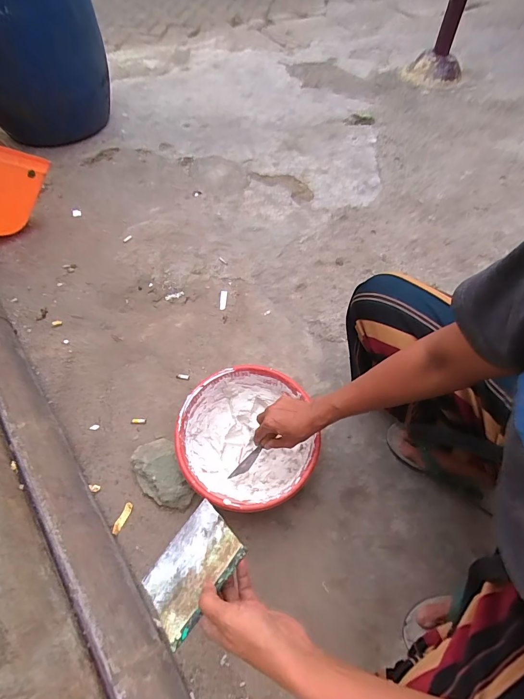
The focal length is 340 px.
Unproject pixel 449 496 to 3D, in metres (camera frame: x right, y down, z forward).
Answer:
(0.359, 0.281, 0.660)

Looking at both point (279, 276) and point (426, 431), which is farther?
point (279, 276)

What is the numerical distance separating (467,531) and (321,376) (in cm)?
40.1

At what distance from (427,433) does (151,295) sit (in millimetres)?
730

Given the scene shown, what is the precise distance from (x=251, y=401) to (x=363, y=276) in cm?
49.0

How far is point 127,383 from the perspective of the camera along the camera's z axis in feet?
2.57

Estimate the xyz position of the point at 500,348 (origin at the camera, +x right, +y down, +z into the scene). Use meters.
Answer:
(0.204, -0.001, 0.295)

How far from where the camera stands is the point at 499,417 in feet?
1.55

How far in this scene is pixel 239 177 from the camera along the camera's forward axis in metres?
1.21

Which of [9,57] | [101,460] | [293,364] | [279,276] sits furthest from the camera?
[9,57]

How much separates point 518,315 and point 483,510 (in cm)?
54.6

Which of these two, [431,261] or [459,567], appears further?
[431,261]

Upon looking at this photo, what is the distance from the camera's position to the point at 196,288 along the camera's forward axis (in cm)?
93.6

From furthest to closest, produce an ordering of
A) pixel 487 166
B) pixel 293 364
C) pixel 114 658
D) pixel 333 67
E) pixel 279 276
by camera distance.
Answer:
pixel 333 67
pixel 487 166
pixel 279 276
pixel 293 364
pixel 114 658

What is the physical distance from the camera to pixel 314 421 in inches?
21.41

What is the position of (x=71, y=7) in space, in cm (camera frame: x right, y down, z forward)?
(-57.6, -103.5, 104.6)

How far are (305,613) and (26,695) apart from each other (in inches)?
15.17

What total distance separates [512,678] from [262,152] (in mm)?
1463

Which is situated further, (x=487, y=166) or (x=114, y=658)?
(x=487, y=166)

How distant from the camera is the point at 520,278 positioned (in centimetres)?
26.8

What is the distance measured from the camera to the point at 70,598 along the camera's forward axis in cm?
51.7

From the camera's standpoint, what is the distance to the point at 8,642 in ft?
1.23

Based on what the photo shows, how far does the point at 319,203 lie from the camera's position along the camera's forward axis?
1135 millimetres
